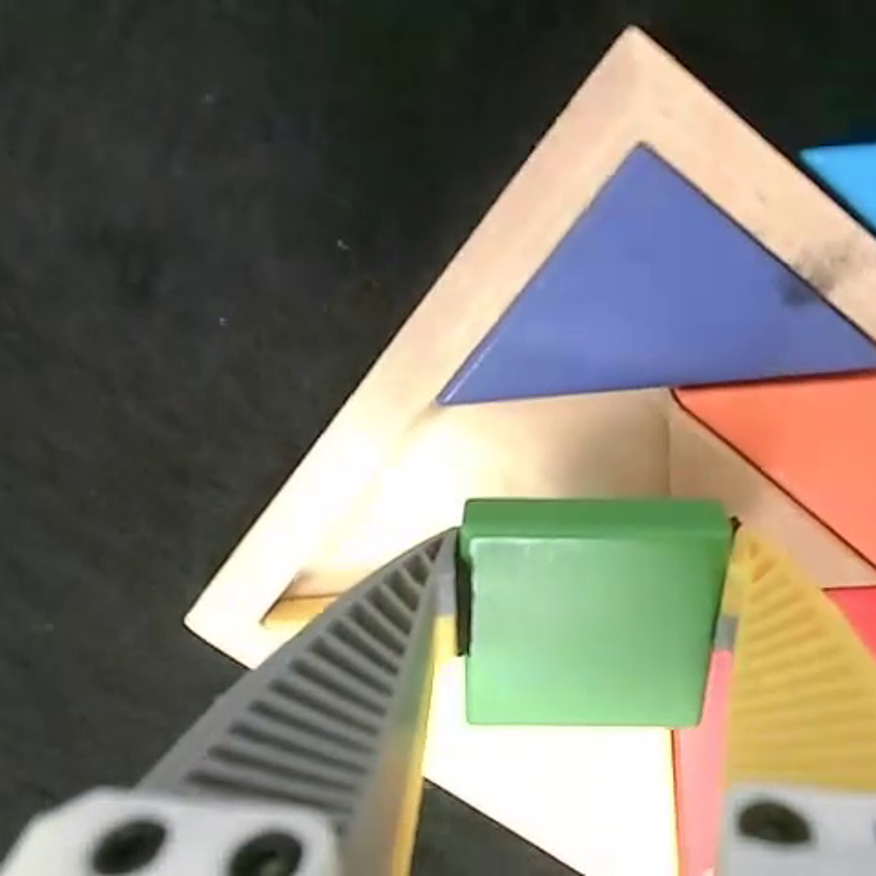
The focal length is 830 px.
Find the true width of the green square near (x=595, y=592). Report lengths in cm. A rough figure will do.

3 centimetres

